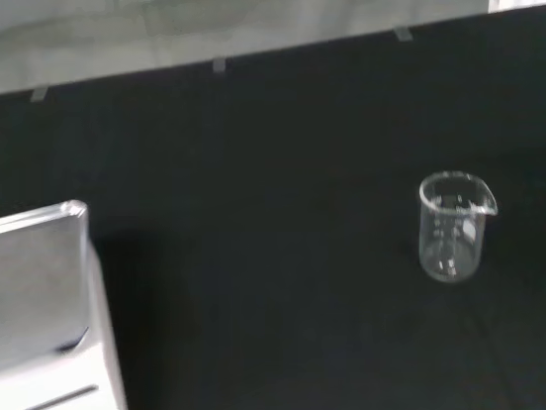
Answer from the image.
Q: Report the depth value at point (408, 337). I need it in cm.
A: Around 47.4 centimeters.
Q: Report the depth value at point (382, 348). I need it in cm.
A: Around 46.9 centimeters.
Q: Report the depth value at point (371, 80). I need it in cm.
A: Around 78.8 centimeters.
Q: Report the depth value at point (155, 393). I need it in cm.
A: Around 46.1 centimeters.
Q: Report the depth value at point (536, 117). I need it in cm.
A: Around 68.2 centimeters.
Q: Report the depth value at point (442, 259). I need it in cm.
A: Around 50.2 centimeters.
